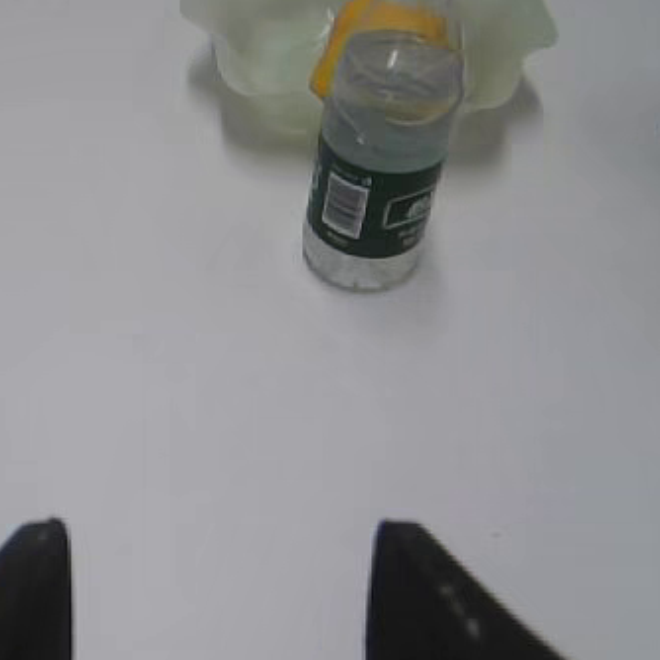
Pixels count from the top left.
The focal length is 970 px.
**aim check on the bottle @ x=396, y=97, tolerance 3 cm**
no

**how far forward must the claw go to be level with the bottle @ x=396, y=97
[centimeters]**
31.1 cm

